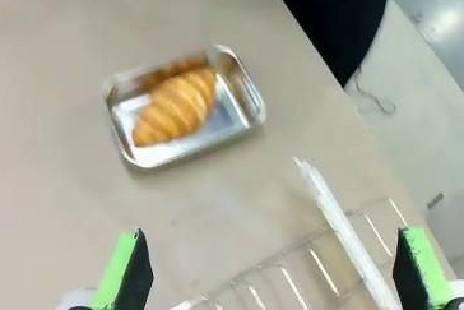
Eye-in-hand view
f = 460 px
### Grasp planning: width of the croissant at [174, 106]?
7 cm

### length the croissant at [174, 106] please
11 cm

